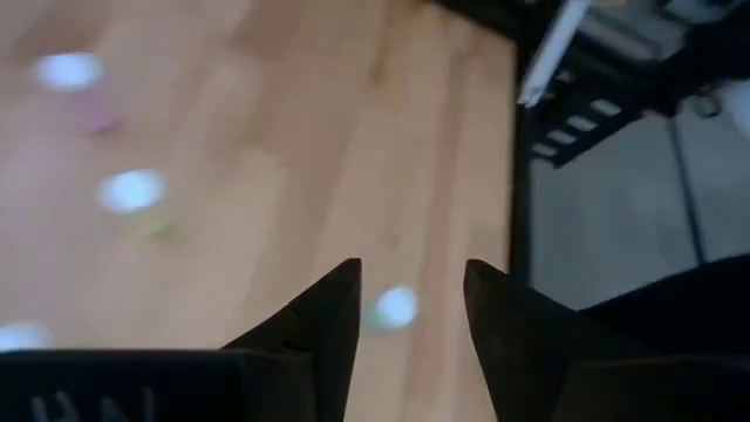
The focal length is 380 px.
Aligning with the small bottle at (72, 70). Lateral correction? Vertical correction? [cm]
left by 21.5 centimeters and up by 6.0 centimeters
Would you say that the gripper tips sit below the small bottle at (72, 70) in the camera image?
yes
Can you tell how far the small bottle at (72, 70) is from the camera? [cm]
24.9 centimeters
